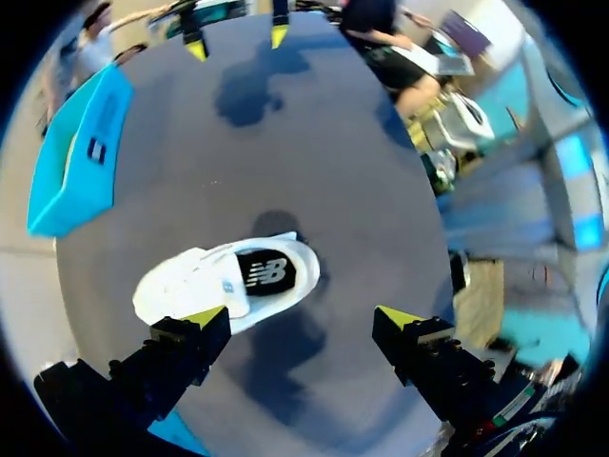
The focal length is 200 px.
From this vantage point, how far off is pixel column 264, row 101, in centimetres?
32.9
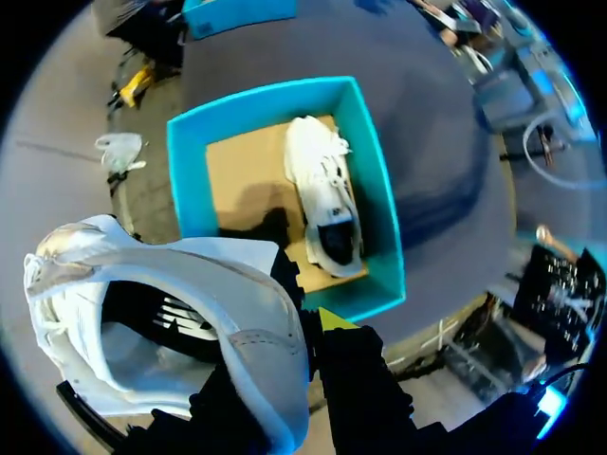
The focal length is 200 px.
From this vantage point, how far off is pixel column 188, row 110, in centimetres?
35.3
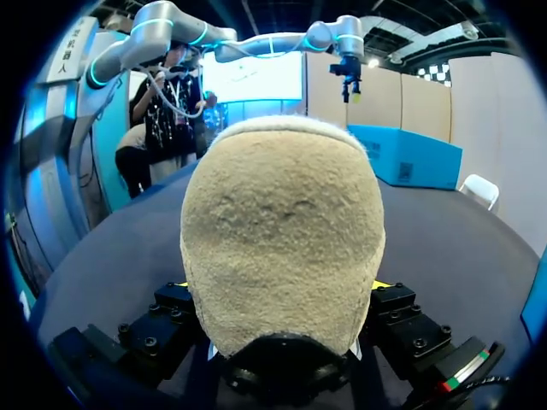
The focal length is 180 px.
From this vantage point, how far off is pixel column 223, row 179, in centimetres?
5.3
